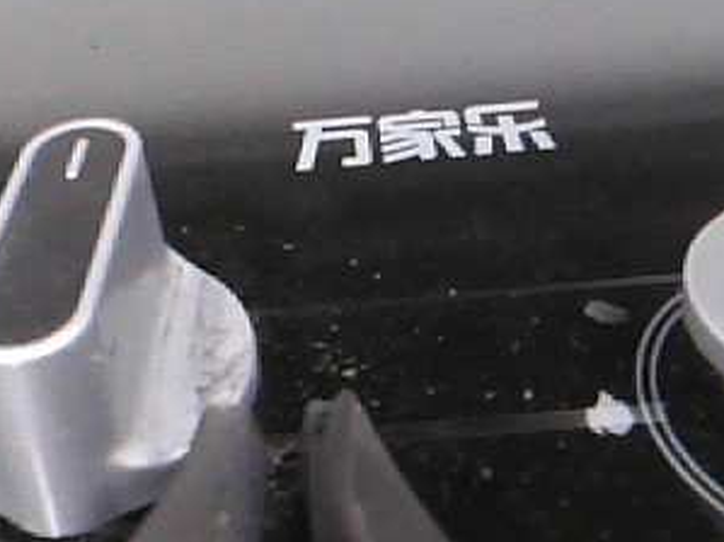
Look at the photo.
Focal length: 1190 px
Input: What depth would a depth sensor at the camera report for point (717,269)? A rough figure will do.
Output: 7 inches
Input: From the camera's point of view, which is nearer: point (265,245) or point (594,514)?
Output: point (594,514)
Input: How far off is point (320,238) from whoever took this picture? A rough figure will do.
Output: 8 inches
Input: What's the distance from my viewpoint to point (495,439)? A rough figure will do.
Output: 7 inches
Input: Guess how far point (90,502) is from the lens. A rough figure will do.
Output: 6 inches
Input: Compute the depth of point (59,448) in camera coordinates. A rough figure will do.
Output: 5 inches
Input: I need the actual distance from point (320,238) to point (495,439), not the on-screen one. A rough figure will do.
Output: 2 inches
